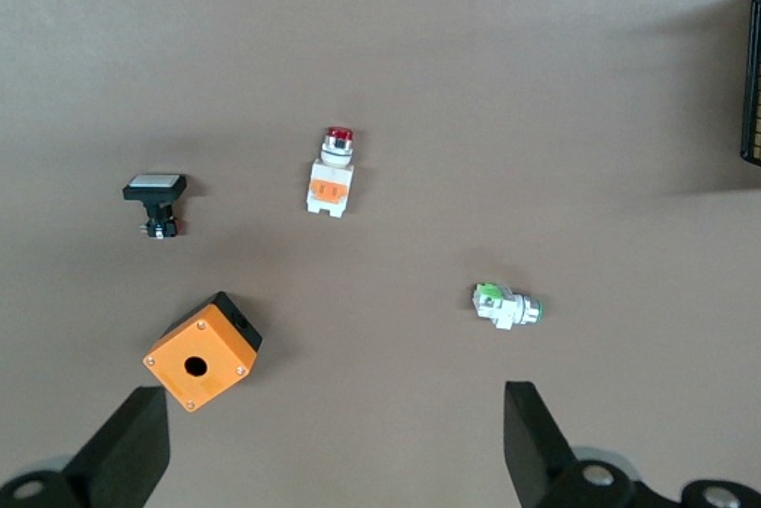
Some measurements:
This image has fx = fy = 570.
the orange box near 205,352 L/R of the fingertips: left
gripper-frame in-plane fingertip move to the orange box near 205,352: left: 0.15 metres, down: 0.13 metres
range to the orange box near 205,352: 0.54 metres
